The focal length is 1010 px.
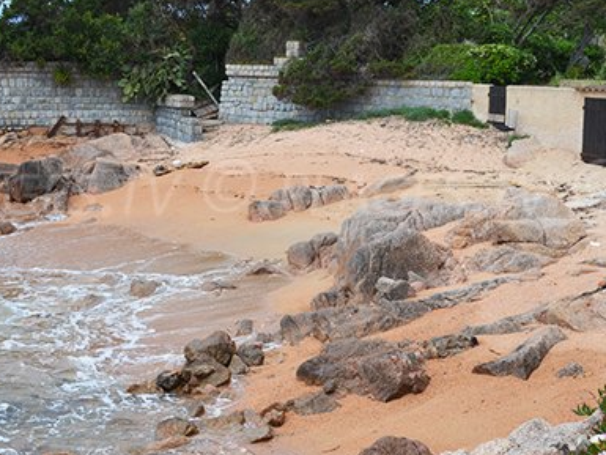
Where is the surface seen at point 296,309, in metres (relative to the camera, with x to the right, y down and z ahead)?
(-0.10, 1.23, 15.21)

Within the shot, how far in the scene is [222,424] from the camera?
11.0 metres

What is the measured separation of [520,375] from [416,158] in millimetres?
15317

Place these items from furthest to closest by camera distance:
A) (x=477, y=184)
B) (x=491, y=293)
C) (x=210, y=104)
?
(x=210, y=104) > (x=477, y=184) > (x=491, y=293)

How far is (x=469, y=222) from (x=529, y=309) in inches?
150

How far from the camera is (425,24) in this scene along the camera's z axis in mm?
30668

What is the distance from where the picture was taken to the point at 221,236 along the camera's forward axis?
20885 mm

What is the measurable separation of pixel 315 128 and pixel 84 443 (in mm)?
19024

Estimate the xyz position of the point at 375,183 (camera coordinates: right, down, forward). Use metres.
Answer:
(1.60, -0.98, 22.53)

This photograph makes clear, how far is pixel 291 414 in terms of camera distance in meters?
11.0

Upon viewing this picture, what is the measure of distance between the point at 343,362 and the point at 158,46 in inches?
936

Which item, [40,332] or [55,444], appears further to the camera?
[40,332]

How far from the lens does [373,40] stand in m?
30.1

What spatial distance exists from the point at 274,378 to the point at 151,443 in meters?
2.07

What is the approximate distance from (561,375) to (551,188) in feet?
39.2

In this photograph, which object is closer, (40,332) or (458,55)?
(40,332)

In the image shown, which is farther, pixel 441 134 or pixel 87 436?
pixel 441 134

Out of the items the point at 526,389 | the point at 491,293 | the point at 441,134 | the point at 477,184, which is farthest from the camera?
the point at 441,134

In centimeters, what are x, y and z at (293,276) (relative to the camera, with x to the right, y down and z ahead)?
(-16, 83, 1727)

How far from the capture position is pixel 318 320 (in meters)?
13.6

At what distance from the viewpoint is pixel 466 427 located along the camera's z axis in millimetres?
9313

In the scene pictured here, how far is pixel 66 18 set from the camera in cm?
3205

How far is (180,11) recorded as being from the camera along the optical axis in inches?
1350
